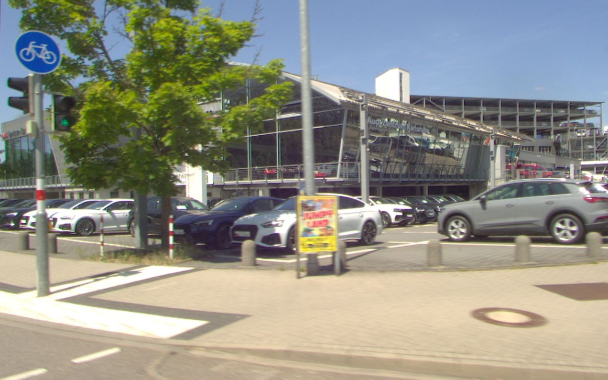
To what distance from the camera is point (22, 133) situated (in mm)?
65332

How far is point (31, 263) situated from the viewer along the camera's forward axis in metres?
9.81

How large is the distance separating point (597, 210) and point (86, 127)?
1133 cm

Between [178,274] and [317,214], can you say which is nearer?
[317,214]

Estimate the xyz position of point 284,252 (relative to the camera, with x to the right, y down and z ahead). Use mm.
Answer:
(-463, 1441, 11243)

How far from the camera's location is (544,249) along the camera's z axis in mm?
10718

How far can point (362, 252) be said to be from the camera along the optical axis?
10.9 metres

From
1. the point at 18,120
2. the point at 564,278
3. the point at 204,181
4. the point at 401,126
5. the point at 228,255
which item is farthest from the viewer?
the point at 18,120

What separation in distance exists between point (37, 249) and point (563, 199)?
13291 millimetres

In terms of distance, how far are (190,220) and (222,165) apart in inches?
71.6

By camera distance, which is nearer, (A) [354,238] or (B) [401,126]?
(A) [354,238]

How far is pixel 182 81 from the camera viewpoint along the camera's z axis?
9.65m

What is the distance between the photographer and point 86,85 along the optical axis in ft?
31.3

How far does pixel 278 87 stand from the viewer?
33.0 ft

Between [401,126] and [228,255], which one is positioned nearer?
[228,255]

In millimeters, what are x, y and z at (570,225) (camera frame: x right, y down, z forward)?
(6484, 836, 11289)

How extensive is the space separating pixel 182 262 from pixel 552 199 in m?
8.94

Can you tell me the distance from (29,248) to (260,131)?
6992 millimetres

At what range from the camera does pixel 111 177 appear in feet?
31.4

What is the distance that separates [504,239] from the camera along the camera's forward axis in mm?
13763

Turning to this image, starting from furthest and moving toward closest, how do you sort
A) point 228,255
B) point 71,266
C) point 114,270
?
point 228,255 > point 71,266 > point 114,270

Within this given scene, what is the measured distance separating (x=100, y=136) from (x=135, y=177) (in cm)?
140

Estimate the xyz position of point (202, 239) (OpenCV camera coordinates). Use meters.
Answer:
(-2.55, 1.20, 11.85)
